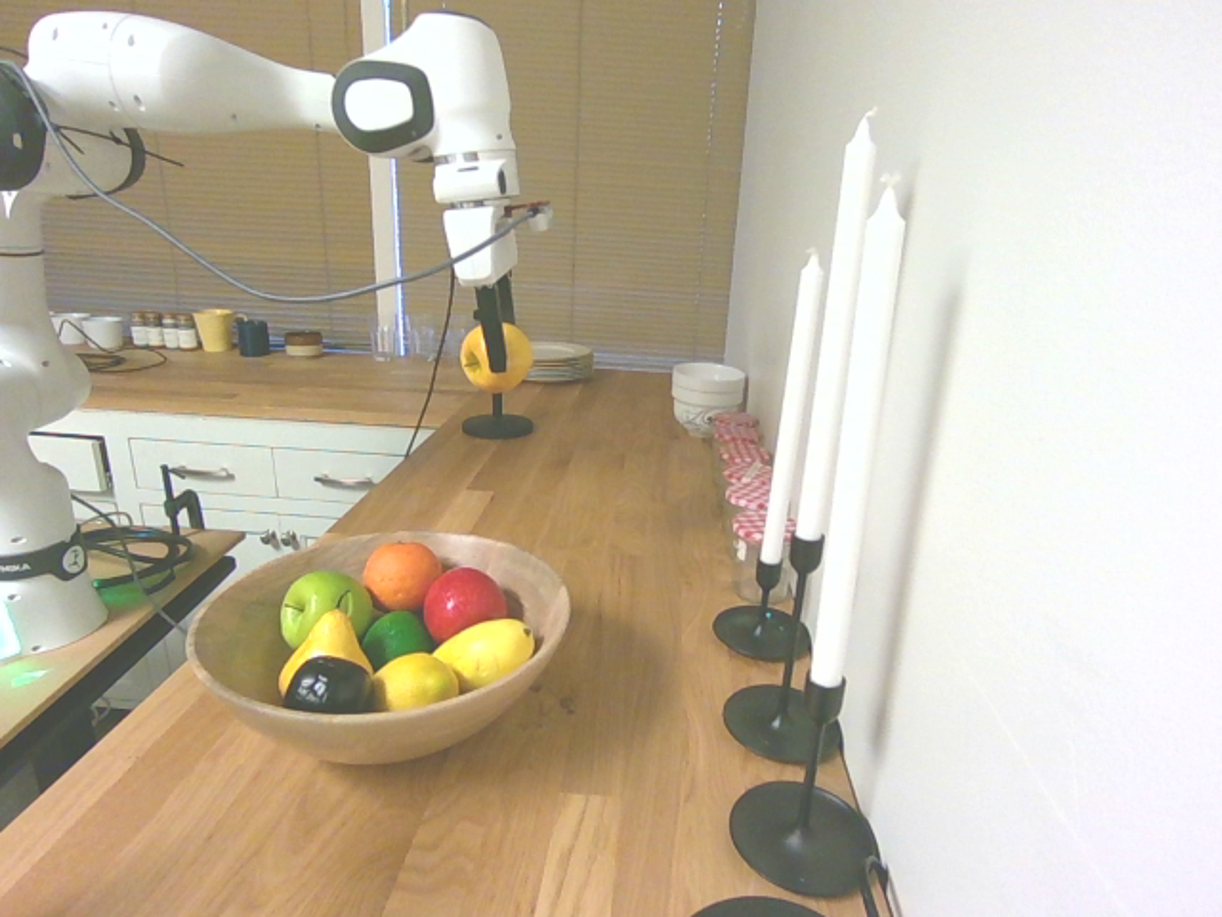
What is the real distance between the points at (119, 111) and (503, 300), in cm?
43.2
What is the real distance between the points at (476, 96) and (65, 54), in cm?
41.0
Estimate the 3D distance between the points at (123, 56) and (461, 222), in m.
0.377
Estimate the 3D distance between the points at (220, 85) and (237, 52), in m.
0.047
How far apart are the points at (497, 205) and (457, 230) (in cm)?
5.3
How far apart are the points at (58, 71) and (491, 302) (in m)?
0.483
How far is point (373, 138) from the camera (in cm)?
75.3
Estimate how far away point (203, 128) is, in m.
0.803
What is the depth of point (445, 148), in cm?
76.2
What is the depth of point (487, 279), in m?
0.785
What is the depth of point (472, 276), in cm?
74.6
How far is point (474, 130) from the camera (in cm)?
75.3
